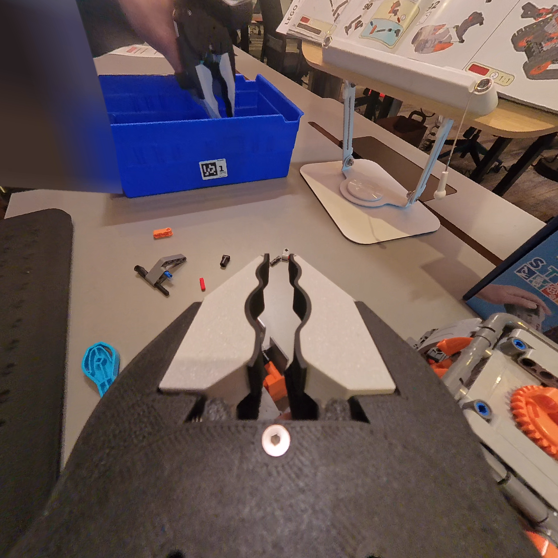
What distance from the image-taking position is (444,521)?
4.0 centimetres

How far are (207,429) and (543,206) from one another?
2882 millimetres

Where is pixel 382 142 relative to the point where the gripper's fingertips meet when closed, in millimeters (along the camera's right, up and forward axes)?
(242, 306, 398)

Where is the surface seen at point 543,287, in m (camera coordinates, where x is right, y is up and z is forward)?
(0.235, -0.008, 0.208)

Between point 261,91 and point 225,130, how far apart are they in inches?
8.38

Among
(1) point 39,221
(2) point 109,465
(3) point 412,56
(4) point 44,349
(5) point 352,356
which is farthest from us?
(1) point 39,221

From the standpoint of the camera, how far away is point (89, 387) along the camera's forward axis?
7.83 inches

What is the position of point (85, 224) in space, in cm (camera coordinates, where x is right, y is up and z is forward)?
(-26.3, 7.4, 31.8)

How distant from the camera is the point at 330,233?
0.341 meters

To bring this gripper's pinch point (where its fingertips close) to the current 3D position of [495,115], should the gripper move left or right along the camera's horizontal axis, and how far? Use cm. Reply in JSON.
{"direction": "right", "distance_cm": 19.7}

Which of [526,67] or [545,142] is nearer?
[526,67]

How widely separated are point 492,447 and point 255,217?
1.075ft

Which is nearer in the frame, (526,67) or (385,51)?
(526,67)

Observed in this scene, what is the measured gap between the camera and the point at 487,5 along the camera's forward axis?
0.214 m

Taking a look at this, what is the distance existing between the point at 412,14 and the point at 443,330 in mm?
327

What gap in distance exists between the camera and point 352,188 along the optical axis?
397mm

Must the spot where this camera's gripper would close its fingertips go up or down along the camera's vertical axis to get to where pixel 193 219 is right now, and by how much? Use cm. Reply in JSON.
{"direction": "up", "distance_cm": 7.2}

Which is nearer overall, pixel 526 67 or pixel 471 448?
pixel 471 448

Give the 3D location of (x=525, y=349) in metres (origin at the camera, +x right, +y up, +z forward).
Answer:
(0.127, -0.036, 0.120)

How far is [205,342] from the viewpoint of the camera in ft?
0.250

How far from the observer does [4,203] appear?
14.70 inches

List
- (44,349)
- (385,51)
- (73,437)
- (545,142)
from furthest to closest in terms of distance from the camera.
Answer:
(545,142)
(385,51)
(44,349)
(73,437)

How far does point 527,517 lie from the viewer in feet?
0.274

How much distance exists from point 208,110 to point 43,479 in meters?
0.481

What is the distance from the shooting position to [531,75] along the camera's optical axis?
19.7 cm

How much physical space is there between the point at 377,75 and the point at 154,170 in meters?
0.308

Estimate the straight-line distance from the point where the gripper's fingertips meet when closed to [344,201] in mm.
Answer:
284
